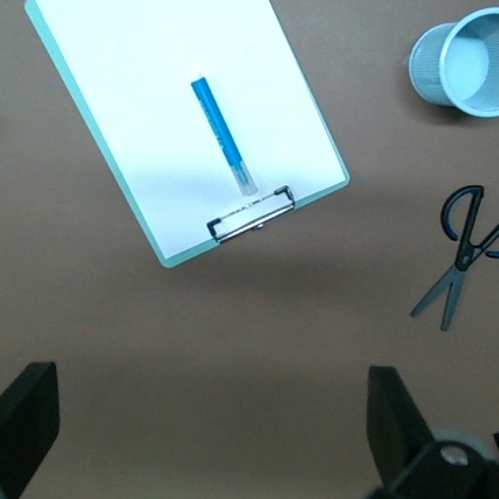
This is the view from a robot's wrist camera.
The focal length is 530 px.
Input: To aim at the clipboard located at (172, 11), where should the TCP go, across and up or down?
Output: Left by 2.6 inches / up by 7.6 inches.
Input: Is the gap between the fingertips and the blue marker located at (202, 90) smaller than 10 inches? Write 1 for yes and 0 for no.
Output: 0
Input: In the direction the gripper is pointing, how far off is the clipboard located at (172, 11)?
Output: 15.2 inches.
